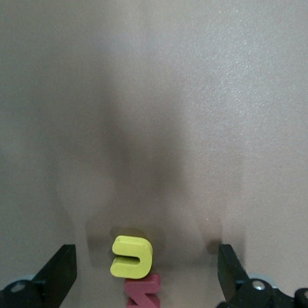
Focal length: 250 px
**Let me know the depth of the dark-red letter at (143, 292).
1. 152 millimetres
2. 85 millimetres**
1

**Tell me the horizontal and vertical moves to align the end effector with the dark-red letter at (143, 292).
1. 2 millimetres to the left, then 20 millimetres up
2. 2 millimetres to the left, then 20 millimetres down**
2

